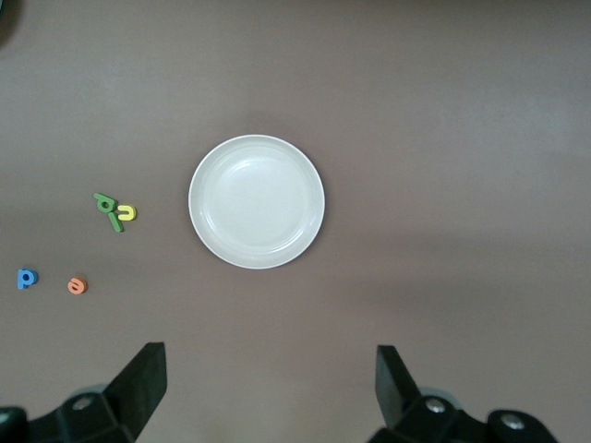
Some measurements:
pixel (132, 94) to the empty beige plate near (257, 202) dist (millimetres):
240
pixel (362, 16)–pixel (286, 378) distance (millimetres):
575
the empty beige plate near (257, 202) depth estimate (millimetres):
543
sensor-to-pixel (286, 378) distance (millimetres):
602
